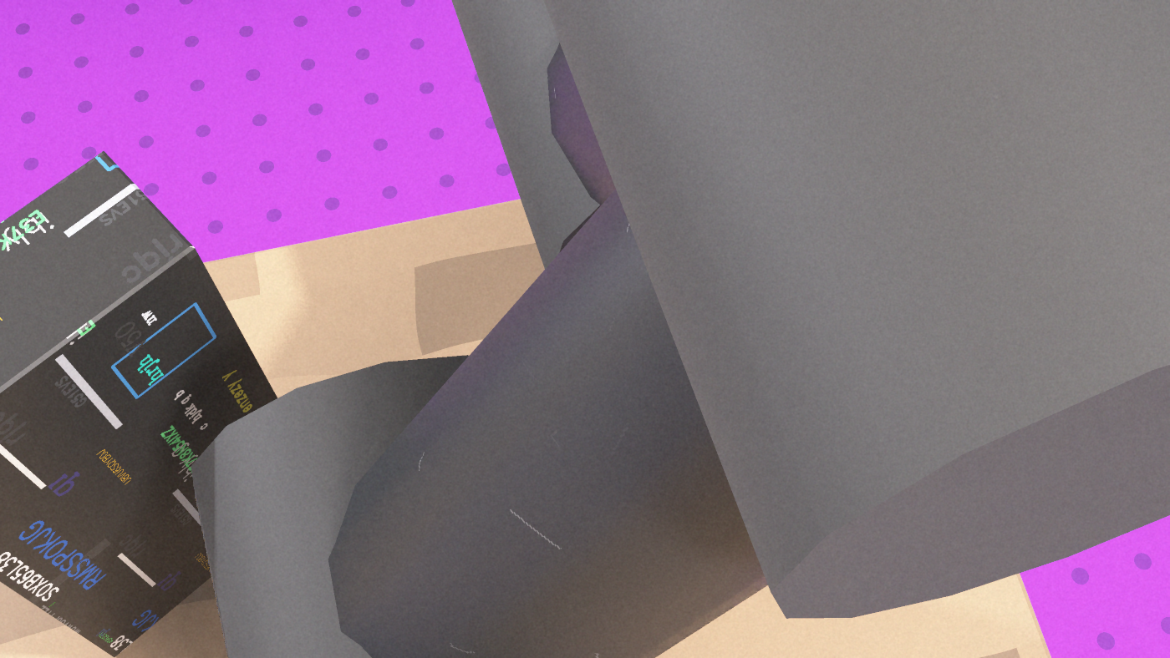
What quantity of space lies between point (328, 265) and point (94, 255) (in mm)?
192

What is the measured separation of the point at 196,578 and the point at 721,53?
0.34 meters

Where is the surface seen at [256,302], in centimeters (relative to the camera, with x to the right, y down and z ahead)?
(-12.1, -1.0, 50.3)

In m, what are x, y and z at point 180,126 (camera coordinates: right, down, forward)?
(-0.402, -0.202, 1.353)

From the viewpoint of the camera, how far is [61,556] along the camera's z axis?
375 mm

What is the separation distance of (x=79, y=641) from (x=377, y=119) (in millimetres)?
959

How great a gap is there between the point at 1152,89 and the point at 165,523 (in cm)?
32.8

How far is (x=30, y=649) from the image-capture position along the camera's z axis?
1.470 ft

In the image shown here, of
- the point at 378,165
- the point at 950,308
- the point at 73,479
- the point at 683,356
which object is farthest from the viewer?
the point at 378,165

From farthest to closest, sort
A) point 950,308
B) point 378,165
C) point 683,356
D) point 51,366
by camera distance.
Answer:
point 378,165
point 51,366
point 683,356
point 950,308

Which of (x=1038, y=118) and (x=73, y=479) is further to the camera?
(x=73, y=479)

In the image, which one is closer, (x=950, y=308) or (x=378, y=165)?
(x=950, y=308)

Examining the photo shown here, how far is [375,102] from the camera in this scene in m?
1.36

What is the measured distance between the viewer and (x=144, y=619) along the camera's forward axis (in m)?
0.44

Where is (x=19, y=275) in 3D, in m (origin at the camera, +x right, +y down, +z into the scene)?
(-0.132, -0.012, 0.317)

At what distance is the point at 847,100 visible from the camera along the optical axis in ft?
0.52

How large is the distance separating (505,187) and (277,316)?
0.83m

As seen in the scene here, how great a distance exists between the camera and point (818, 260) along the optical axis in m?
0.16

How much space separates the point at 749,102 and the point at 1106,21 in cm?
4.2

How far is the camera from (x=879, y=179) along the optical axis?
15.5cm

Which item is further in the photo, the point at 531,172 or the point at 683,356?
the point at 531,172

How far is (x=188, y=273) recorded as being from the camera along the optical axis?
32.5 cm

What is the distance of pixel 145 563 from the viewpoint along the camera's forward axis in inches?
16.34
